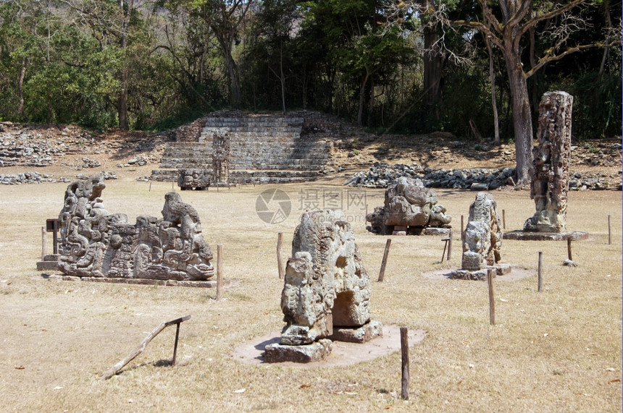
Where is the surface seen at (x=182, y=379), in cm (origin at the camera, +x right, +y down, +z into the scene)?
(-123, 164, 646)

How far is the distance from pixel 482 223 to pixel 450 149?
23.2m

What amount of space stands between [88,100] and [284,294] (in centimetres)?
3927

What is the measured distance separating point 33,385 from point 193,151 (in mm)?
31352

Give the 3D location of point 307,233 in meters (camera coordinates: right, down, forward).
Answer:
(-0.04, 0.27, 6.80)

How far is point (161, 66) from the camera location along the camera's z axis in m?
43.4

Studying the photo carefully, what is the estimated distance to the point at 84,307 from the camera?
9.62m

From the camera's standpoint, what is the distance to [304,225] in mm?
6809

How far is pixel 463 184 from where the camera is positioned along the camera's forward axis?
93.1ft

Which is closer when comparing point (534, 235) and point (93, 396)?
point (93, 396)

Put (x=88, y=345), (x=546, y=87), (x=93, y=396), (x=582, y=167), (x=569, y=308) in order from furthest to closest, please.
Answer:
(x=546, y=87)
(x=582, y=167)
(x=569, y=308)
(x=88, y=345)
(x=93, y=396)

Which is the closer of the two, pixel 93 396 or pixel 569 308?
pixel 93 396

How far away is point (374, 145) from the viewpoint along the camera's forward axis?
119ft

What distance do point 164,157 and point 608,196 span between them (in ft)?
74.4

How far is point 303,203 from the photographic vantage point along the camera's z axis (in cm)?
2414

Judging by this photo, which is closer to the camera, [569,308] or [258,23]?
[569,308]

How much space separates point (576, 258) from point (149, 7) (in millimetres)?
43574

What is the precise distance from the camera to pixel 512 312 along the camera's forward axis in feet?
29.1

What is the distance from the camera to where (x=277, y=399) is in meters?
5.88

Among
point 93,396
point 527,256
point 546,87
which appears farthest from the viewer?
point 546,87

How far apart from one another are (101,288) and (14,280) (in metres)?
1.63

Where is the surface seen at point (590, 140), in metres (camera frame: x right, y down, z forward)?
(13.02, -3.07, 31.80)

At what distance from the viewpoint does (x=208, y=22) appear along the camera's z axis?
42750 mm
